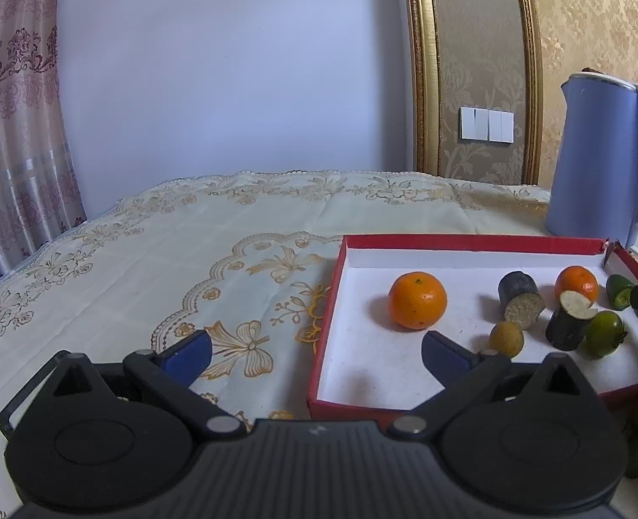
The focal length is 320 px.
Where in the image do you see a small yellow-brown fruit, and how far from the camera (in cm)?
(505, 337), 18.0 cm

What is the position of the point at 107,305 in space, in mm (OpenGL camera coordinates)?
(-221, -49, -277)

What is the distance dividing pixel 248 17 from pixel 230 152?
0.433m

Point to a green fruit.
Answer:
(604, 333)

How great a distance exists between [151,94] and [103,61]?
0.887 feet

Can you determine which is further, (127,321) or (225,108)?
(225,108)

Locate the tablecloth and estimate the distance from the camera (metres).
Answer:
(177, 250), 0.379 metres

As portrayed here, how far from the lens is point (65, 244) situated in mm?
435

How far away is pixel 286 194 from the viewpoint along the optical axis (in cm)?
53.1

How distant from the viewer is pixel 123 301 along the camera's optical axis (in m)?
0.284

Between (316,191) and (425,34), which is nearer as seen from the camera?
(316,191)

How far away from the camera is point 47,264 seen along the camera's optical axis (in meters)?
0.375

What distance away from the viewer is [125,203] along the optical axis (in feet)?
1.971

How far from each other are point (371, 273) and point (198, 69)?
87.6 centimetres

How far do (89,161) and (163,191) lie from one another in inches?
24.88

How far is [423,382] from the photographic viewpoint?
185 mm

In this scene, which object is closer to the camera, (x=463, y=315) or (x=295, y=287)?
(x=463, y=315)

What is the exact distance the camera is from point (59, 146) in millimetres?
862

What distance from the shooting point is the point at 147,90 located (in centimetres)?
82.2

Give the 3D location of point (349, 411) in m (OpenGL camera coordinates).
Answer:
(0.015, -0.074, -0.142)
